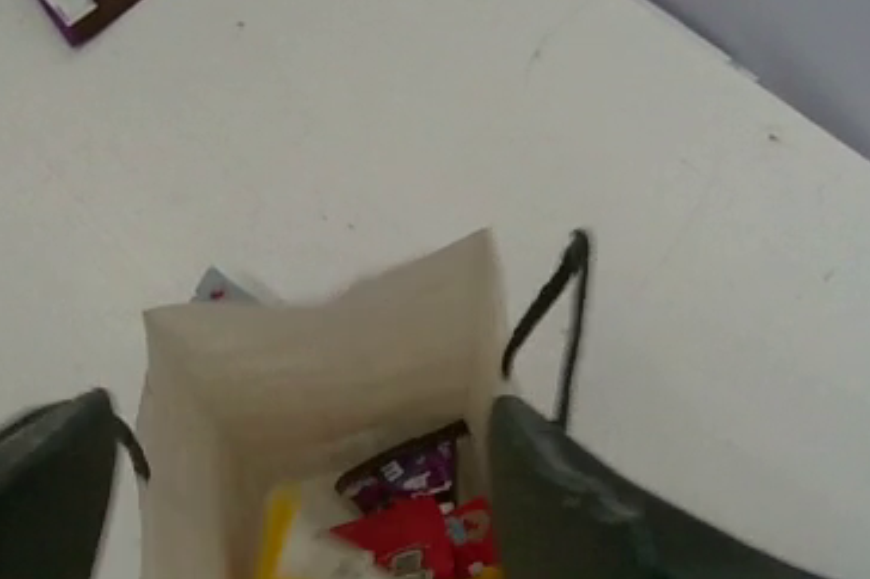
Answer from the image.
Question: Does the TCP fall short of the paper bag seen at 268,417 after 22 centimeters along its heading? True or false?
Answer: false

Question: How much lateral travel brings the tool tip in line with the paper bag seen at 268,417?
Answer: left 2.0 centimeters

